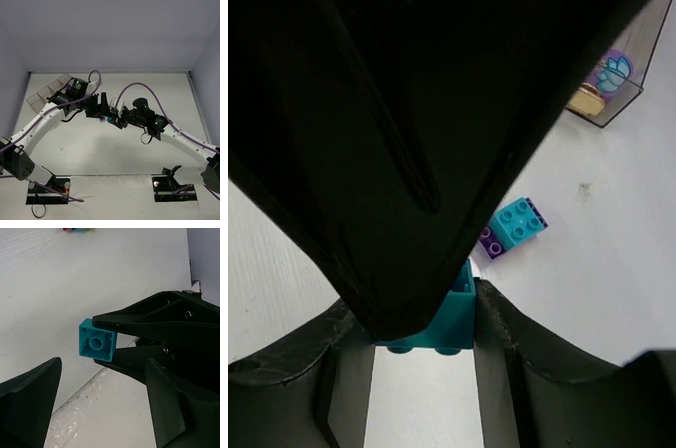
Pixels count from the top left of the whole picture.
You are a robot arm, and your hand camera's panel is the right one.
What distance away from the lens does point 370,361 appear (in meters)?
0.129

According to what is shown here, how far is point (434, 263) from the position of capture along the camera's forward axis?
0.267 feet

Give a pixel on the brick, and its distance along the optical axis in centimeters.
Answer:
[447,318], 12.9 centimeters

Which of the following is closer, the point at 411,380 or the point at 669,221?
the point at 411,380

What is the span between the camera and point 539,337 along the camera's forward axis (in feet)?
0.300

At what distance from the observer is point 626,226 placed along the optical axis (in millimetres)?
411

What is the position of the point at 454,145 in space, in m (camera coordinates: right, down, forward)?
(0.000, -0.012, 0.066)

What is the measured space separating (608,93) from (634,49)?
0.126 meters

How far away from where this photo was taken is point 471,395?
1.078ft

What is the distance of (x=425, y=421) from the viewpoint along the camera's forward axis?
12.39 inches

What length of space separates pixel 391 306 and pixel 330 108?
0.147ft

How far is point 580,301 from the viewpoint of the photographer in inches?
14.78

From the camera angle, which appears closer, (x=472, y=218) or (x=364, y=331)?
(x=472, y=218)

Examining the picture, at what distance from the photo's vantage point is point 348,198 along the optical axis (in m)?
0.070

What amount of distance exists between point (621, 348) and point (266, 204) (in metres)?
0.367

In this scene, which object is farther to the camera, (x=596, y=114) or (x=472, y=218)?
(x=596, y=114)

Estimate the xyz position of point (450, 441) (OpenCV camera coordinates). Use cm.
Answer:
(-0.1, 16.1, 31.5)

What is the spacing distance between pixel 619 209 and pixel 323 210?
39.0 cm
